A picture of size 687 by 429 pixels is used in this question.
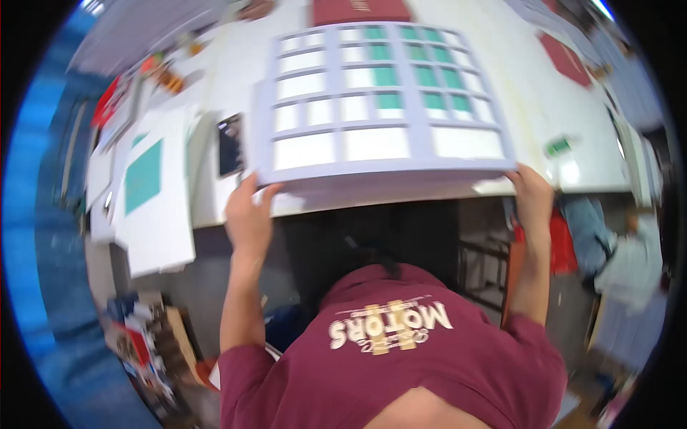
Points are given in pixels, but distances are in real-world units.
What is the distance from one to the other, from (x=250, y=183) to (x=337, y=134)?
0.149 metres

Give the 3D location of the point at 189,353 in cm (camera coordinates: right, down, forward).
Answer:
(-123.8, 109.0, 123.9)

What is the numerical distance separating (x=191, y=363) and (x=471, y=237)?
2270mm

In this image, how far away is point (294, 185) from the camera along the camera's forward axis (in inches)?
17.17

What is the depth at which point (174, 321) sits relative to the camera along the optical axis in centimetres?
125.2

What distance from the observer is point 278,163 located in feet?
1.084

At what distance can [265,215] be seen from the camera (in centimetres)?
30.4

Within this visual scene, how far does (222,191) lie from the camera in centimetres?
47.8

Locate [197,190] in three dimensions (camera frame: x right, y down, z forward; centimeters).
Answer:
(-36.9, -7.8, 47.8)

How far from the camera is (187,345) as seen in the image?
1.245 m

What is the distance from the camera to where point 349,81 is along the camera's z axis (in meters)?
0.318

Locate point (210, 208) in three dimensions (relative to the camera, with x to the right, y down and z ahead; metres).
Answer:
(-0.325, -0.030, 0.482)

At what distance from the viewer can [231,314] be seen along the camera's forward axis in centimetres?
30.5

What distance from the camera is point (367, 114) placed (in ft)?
1.011
